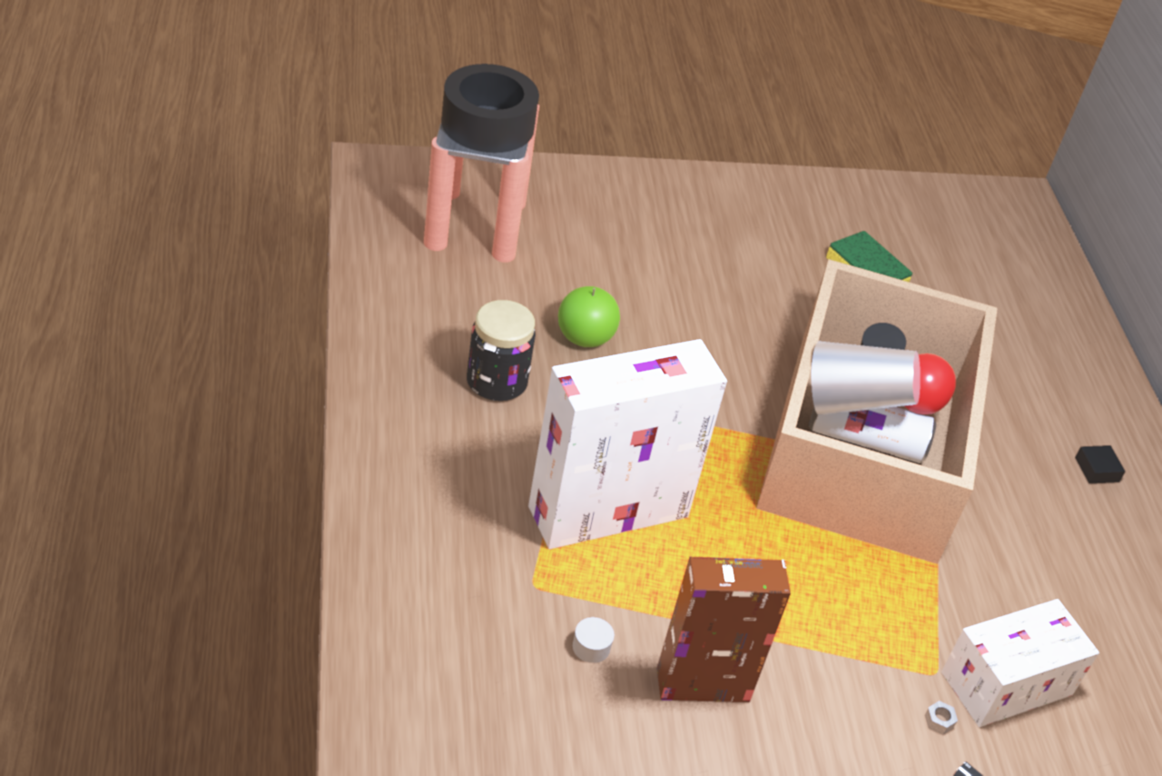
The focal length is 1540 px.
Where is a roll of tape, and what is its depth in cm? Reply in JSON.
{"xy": [489, 123], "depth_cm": 175.7}
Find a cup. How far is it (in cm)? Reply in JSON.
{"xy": [862, 377], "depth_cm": 163.0}
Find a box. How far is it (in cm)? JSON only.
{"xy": [722, 629], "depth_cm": 138.7}
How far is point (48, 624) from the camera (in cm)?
219.5
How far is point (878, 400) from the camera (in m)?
1.636
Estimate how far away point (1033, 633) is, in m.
1.489
